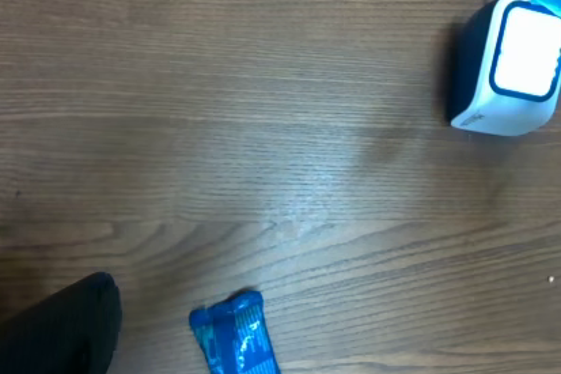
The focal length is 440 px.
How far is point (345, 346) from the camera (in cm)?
39.6
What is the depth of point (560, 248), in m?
0.475
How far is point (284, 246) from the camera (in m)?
0.395
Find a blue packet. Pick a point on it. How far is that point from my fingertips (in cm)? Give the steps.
Where the fingertips would meet: at (342, 299), depth ~ 9.5 cm
Blue packet: at (227, 325), depth ~ 35.3 cm
Ahead = object depth - fingertip depth = 35.3 - 9.5 = 25.8 cm
Right of the fingertips ~ -9.5 cm
Down from the fingertips ~ 11.3 cm
Distance = sqrt(ahead**2 + right**2 + down**2) = sqrt(25.8**2 + (-9.5)**2 + 11.3**2) = 29.7 cm
